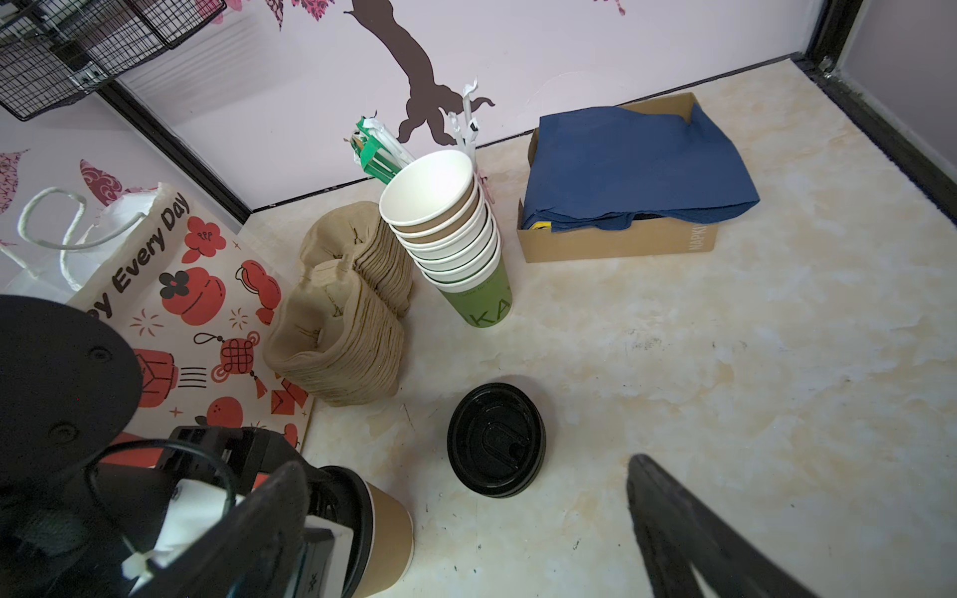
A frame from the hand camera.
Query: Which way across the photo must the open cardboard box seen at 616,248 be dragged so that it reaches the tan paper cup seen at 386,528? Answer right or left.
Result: left
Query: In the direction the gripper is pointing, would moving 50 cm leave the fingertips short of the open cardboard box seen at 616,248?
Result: Nope.
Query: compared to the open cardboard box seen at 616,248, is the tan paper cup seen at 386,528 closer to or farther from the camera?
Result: closer
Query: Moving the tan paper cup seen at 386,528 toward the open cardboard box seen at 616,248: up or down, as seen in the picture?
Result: up
